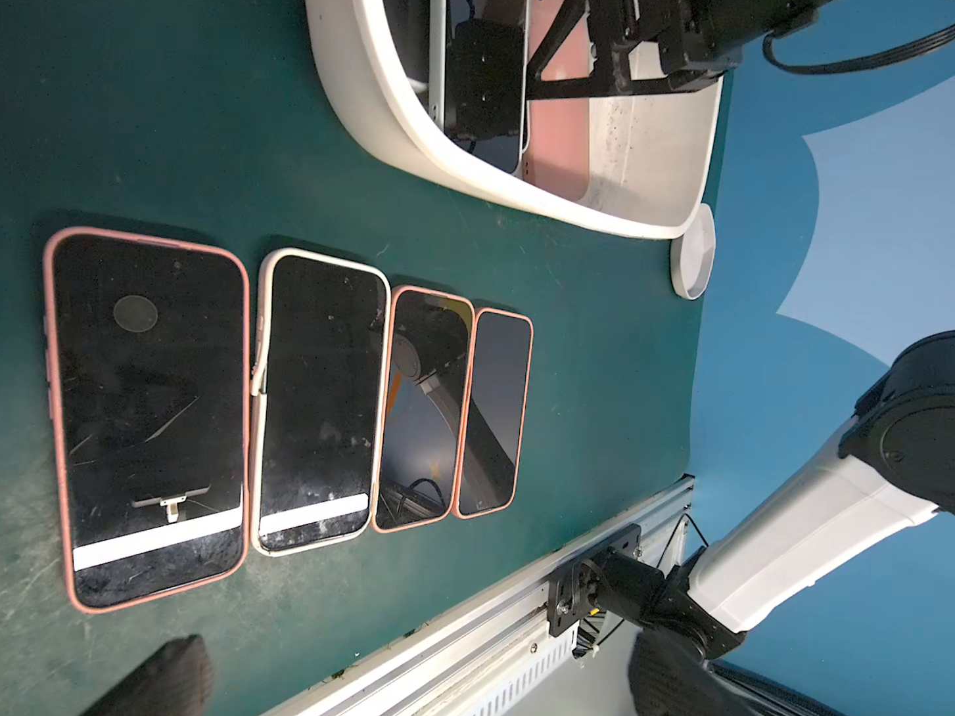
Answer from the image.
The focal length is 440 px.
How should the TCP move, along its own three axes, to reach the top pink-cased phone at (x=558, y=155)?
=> Right by 11.0 centimetres, up by 8.2 centimetres and forward by 33.2 centimetres.
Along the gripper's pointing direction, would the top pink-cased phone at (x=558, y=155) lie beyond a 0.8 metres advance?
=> No.
